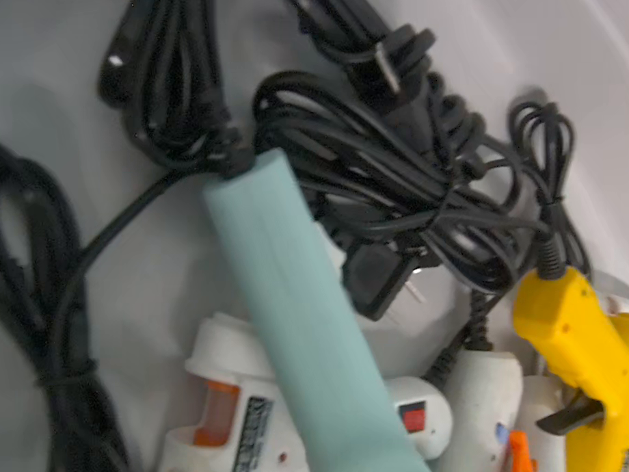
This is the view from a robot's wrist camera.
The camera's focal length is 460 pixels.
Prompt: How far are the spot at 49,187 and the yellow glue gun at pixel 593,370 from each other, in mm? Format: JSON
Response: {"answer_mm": 221}

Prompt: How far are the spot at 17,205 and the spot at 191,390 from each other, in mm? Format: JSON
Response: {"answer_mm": 64}

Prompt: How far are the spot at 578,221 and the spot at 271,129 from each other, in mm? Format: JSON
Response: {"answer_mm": 221}

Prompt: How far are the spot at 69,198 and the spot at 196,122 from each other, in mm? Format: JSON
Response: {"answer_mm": 37}

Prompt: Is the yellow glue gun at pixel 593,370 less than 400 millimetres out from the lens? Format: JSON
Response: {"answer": true}

